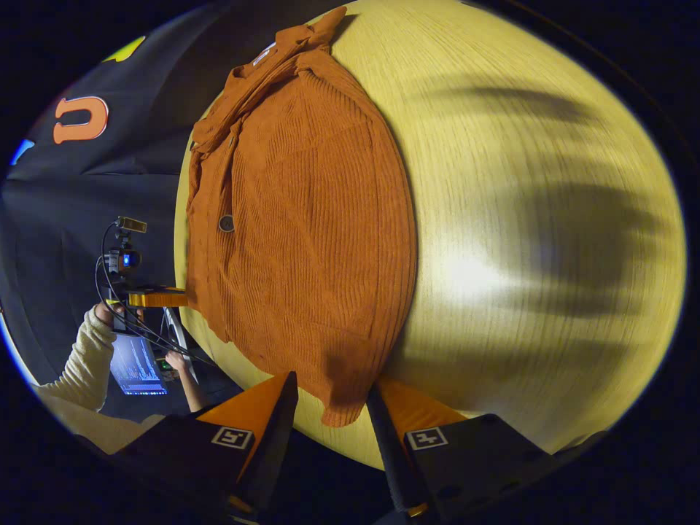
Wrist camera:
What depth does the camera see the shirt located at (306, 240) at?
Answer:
0.161 meters.
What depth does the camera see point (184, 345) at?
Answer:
0.646 meters.
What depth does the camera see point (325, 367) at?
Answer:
0.147 meters.
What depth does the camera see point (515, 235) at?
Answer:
0.086 meters.
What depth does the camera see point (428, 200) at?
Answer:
0.114 meters.
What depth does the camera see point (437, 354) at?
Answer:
0.112 meters.
